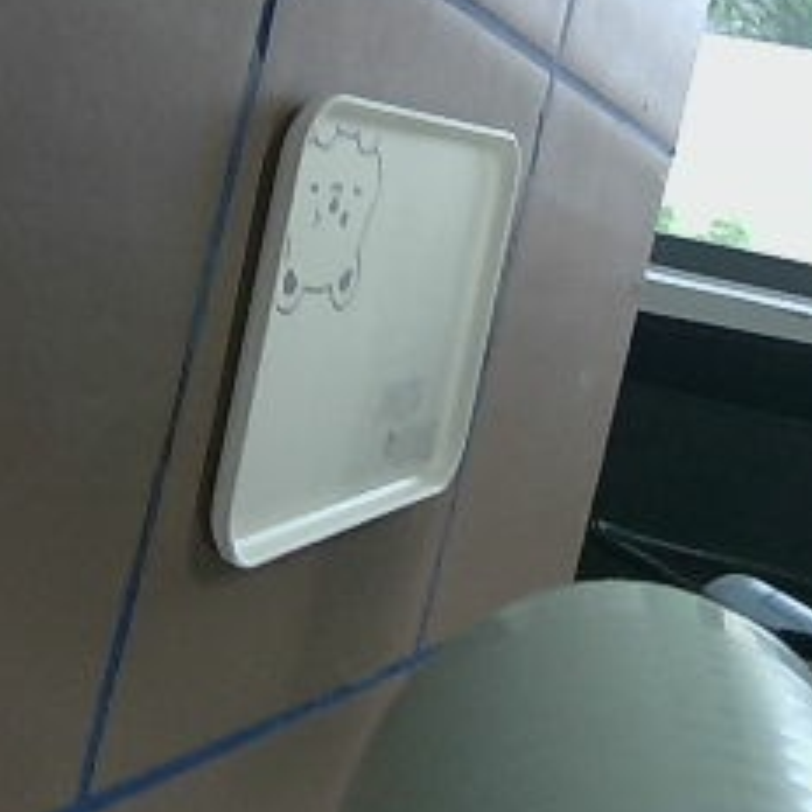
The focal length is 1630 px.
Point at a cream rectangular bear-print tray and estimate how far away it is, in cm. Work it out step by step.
Location: (393, 201)
Edges: (325, 535), (409, 113)
Apparent span = √((409 − 325)² + (535 − 113)²) = 430 px
Real span ≈ 22.1 cm
Depth = focal length × real span ÷ apparent span = 1630 × 22.1 ÷ 430 = 83.8 cm
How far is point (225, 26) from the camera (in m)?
0.642
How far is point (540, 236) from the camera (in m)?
1.108
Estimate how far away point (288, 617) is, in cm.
82.9
